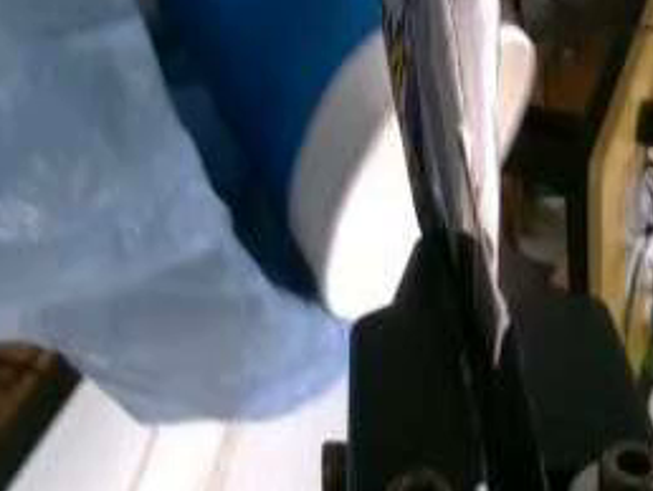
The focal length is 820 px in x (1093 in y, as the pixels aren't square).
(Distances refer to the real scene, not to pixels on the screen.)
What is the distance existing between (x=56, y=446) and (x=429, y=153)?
332mm

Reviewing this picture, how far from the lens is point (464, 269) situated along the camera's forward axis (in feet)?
0.393

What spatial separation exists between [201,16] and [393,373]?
0.559ft

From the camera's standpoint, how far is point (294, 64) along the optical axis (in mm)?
241

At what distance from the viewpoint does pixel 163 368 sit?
242 millimetres

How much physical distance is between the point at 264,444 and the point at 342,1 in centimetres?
36.5

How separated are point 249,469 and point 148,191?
1.248 ft

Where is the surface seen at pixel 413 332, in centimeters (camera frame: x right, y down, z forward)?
(1.2, 0.9, 11.5)

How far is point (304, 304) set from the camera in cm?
24.5

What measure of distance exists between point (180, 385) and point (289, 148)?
0.063m

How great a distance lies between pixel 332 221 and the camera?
0.763 ft

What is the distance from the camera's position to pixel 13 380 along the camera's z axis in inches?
51.50

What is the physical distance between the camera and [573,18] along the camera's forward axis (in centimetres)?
201.5

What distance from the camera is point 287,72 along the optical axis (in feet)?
0.796

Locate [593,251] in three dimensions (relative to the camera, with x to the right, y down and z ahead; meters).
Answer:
(0.488, 0.009, 1.469)

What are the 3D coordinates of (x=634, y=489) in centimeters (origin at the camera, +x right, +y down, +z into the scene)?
(3.3, 2.0, 8.5)

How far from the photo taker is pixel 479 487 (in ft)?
0.306
